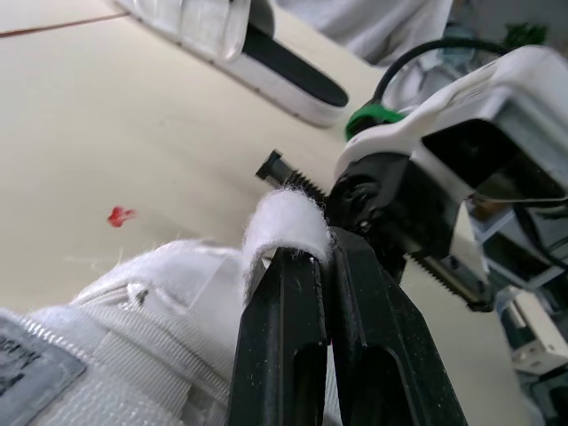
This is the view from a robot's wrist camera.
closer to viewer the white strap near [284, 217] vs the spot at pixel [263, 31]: The white strap near [284, 217]
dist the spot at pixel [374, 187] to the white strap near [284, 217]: 7.7 cm
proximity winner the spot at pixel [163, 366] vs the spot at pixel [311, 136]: The spot at pixel [163, 366]
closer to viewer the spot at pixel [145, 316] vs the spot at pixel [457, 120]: The spot at pixel [145, 316]
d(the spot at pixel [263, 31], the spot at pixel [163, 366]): 36.1 cm
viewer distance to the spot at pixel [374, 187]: 14.5 cm
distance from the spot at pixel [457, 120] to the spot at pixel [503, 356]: 21.1 cm
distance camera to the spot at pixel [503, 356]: 24.5 cm
